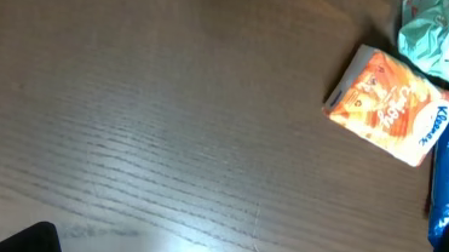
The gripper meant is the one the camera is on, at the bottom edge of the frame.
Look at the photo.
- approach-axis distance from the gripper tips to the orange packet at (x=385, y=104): 15.2 cm.
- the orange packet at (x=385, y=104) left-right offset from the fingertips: Right: 8.9 cm.
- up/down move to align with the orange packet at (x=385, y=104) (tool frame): Down: 3.5 cm.
